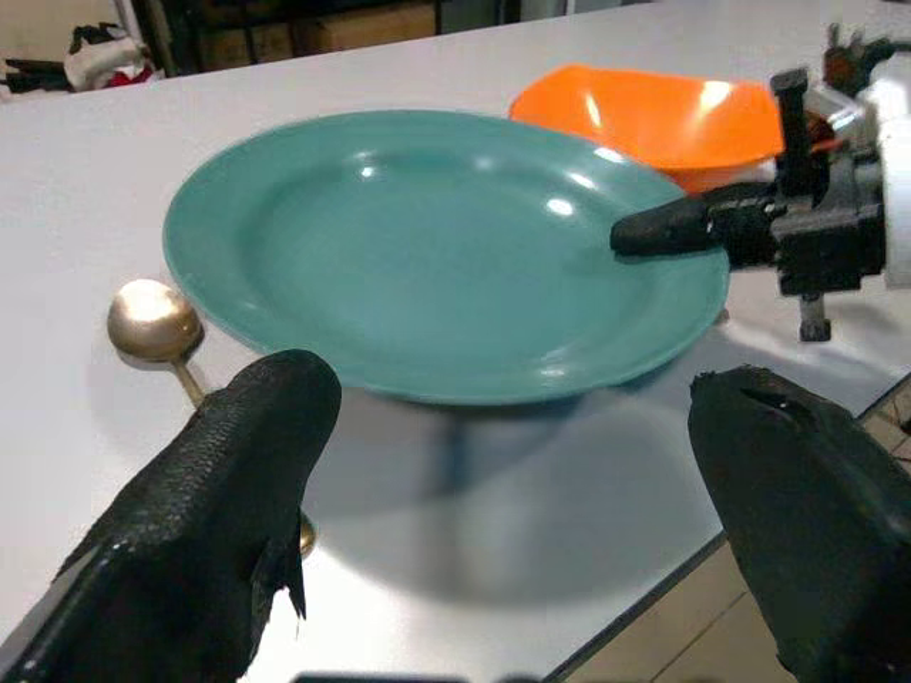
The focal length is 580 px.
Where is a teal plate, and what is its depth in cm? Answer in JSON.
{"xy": [422, 248], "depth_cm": 26.4}
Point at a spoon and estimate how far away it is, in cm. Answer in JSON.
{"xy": [153, 323], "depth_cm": 24.5}
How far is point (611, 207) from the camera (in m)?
0.279
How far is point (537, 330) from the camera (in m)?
0.236
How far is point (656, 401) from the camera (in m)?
0.243
